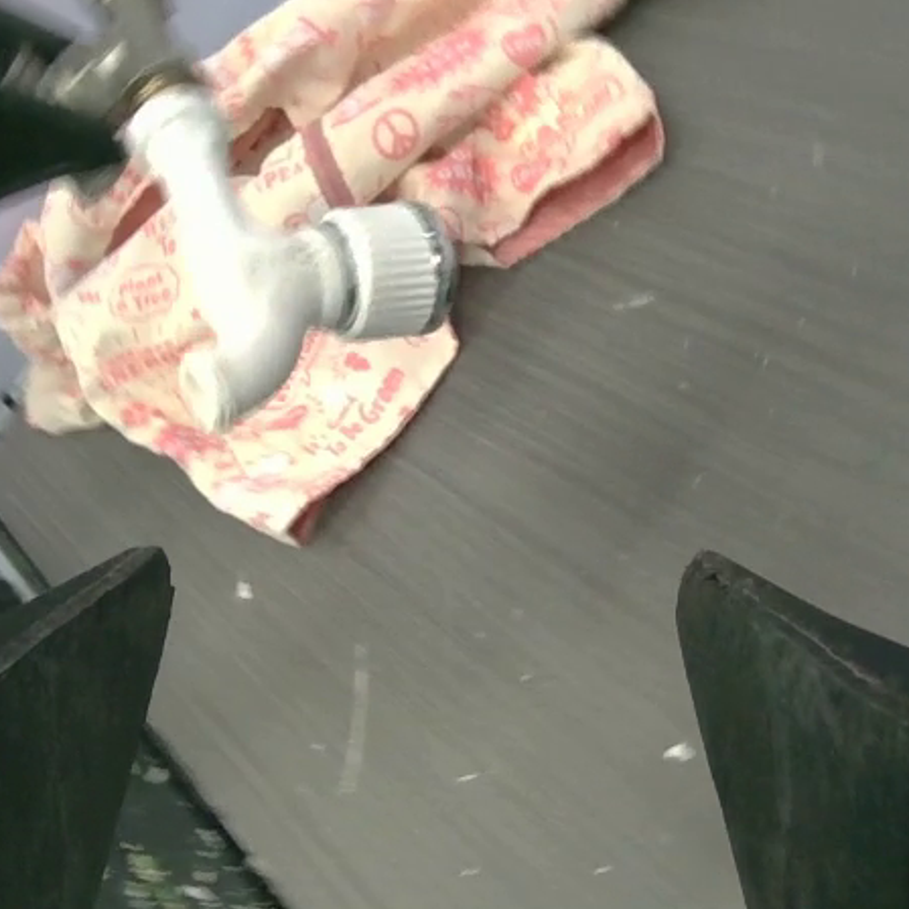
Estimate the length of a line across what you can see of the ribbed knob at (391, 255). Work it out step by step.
Physical size: about 3.5 cm
Endpoints: (382, 205), (407, 335)
Size in the image = sqrt((407 - 382)^2 + (335 - 205)^2) = 132 px
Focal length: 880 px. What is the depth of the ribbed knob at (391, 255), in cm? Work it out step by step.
Depth = focal length * physical size / size in the image = 880 * 3.5 / 132 = 23.3 cm
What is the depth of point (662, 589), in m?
0.43
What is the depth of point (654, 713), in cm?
40.8
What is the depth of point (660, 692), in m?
0.41
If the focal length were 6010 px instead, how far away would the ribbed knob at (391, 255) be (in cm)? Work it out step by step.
Depth = focal length * physical size / size in the image = 6010 * 3.5 / 132 = 159.4 cm
